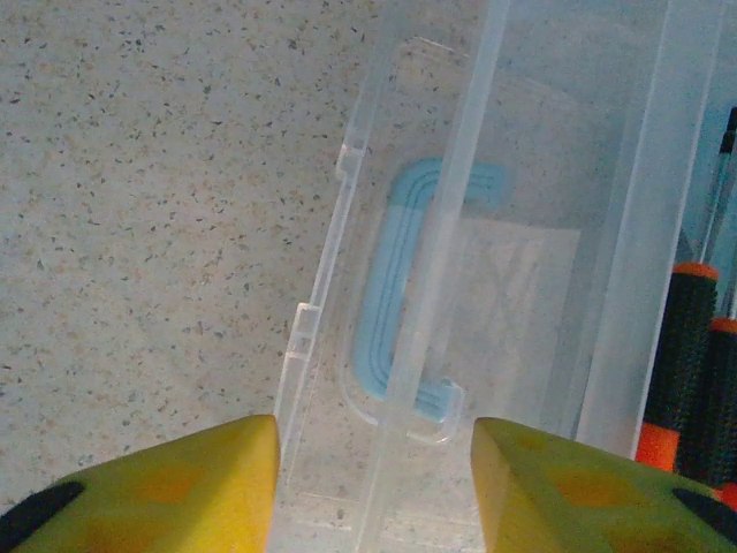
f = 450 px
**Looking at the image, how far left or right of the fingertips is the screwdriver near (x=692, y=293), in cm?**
I need to move sideways to line up with the screwdriver near (x=692, y=293), and the move is 8.8 cm right.

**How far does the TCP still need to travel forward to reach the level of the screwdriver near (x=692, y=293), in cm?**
The along-axis distance from the fingertips to the screwdriver near (x=692, y=293) works out to 4.2 cm.

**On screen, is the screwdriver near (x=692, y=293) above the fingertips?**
Yes.

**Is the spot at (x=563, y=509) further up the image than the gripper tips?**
No.

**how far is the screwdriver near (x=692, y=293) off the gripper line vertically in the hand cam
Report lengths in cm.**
In the end effector frame, the vertical misalignment between the approach axis and the screwdriver near (x=692, y=293) is 1.2 cm up.

